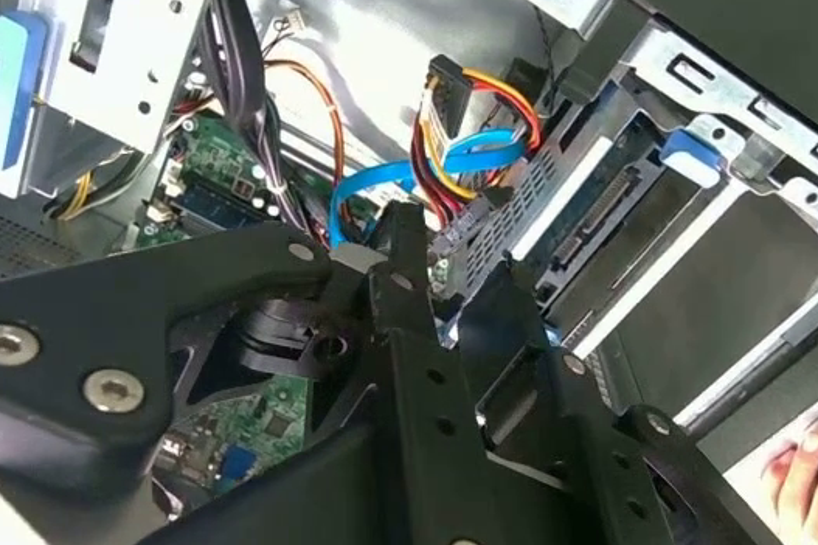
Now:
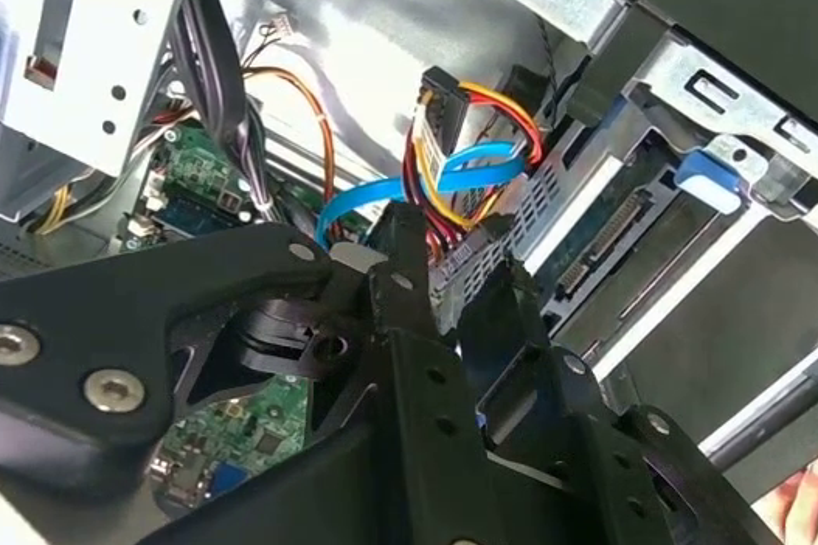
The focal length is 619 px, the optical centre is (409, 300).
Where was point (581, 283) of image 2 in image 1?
[575, 254]
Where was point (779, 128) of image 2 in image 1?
[753, 107]
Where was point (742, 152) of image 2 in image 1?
[721, 131]
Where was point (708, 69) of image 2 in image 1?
[687, 52]
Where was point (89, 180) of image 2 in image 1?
[113, 166]
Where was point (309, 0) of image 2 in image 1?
out of view
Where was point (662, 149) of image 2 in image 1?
[649, 131]
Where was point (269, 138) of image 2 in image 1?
[282, 128]
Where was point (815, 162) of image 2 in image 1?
[786, 139]
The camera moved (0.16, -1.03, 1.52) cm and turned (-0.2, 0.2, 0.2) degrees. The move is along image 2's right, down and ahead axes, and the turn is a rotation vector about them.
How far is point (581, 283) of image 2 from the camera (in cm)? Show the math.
Same point in image 1: (575, 254)
Lens distortion: small
Corrected for the turn = (575, 254) rotated by (0.2, -0.2, -0.2) degrees = (573, 251)
Disparity in y = 251 - 283 = -32 px
Pixels from centre = 251 - 300 = -49 px
Depth = (focal length * move down - pixels from centre * move ahead) / disparity = (619 * (-1.03) - (-49) * 1.52) / (-32) = (-637.57 - (-74.48)) / (-32) = -563.09 / (-32) = 17.6 cm
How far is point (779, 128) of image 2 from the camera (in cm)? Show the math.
Same point in image 1: (753, 107)
Lens distortion: small
Corrected for the turn = (753, 107) rotated by (0.2, -0.2, -0.2) degrees = (750, 104)
Disparity in x = 750 - 779 = -29 px
Pixels from centre = 750 - 409 = 341 px
Depth = (focal length * move right - pixels from centre * move ahead) / disparity = (619 * 0.16 - 341 * 1.52) / (-29) = (99.04 - 518.32) / (-29) = -419.28 / (-29) = 14.5 cm
